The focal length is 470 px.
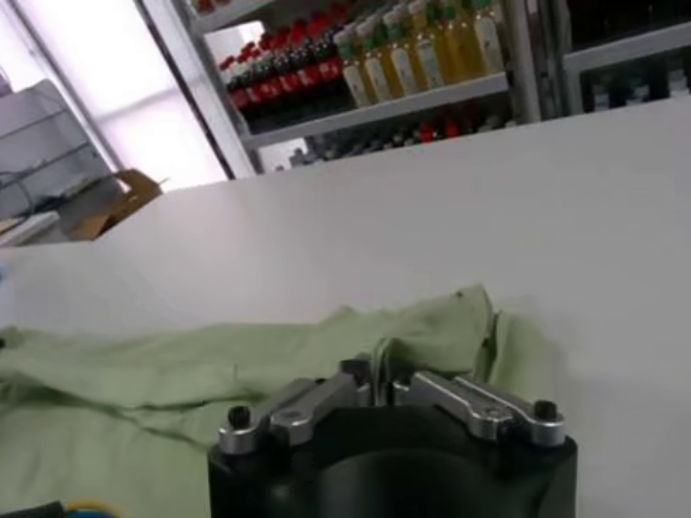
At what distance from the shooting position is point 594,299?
0.29 metres

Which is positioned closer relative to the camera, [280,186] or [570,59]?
[280,186]

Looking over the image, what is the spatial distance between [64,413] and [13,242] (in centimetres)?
115.8

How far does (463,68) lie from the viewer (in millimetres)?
1065

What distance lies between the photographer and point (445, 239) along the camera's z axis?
1.347 ft

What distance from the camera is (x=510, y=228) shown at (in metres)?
0.39

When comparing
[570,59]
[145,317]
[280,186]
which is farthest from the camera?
[570,59]

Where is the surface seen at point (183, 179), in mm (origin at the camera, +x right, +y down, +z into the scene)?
(-989, -487, 2907)

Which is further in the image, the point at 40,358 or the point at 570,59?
the point at 570,59

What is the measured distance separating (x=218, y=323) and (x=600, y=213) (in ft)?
1.14

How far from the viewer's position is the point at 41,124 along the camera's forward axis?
9.989ft

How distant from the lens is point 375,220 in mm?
497

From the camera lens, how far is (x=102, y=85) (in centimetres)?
275.3

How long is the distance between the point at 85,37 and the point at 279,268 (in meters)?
2.76

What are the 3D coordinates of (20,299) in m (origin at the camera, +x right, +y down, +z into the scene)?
(-0.533, 0.066, 0.782)

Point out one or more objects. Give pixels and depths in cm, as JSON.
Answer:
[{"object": "fabric", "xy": [263, 370], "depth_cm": 32.9}]

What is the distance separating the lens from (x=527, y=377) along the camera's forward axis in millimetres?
259

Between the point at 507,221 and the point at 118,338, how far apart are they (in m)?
0.40
